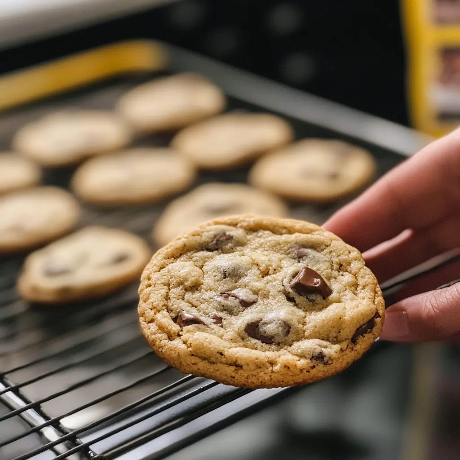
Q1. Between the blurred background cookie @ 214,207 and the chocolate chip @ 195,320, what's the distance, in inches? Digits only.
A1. 7.7

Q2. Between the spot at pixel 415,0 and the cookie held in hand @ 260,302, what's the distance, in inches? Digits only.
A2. 14.1

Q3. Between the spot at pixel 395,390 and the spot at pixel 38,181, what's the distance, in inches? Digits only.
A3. 9.3

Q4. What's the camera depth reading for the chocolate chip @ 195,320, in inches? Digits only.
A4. 13.2

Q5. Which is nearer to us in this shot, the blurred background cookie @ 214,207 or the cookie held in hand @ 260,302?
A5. cookie held in hand

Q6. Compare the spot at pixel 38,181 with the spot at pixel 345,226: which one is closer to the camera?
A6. spot at pixel 345,226

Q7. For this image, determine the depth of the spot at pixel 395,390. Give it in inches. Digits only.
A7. 18.3

